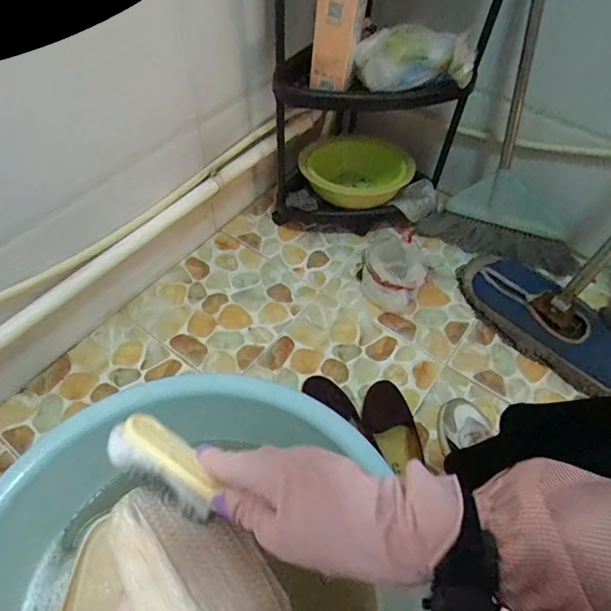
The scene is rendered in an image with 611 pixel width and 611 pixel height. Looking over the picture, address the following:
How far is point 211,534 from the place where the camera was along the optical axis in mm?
342

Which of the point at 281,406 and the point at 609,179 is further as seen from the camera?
the point at 609,179

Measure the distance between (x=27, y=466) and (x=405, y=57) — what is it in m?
0.740

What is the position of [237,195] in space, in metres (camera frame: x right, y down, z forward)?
(-0.155, -0.253, 1.058)

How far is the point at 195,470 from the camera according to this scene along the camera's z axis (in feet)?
1.157

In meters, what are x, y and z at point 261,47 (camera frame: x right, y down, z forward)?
(-0.080, -0.468, 0.837)

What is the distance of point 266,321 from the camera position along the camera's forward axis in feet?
3.098

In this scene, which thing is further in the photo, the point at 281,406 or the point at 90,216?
the point at 90,216

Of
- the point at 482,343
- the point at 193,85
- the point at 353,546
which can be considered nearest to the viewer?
the point at 353,546

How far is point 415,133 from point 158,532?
2.985ft

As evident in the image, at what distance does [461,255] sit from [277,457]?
80.7cm

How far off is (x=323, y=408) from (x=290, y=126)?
73.8 cm

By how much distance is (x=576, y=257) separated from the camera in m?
0.980

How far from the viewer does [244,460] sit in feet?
1.107

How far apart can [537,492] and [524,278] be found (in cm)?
74.0

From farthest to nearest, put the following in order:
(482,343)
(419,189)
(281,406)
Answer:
(419,189), (482,343), (281,406)

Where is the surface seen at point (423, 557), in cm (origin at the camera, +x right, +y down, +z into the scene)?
(7.0, 14.9, 27.2)

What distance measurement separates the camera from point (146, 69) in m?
0.770

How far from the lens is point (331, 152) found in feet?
3.494

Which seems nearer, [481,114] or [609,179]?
[609,179]

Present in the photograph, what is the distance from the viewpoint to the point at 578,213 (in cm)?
92.1

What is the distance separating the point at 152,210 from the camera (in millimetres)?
892

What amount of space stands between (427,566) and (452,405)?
572 millimetres
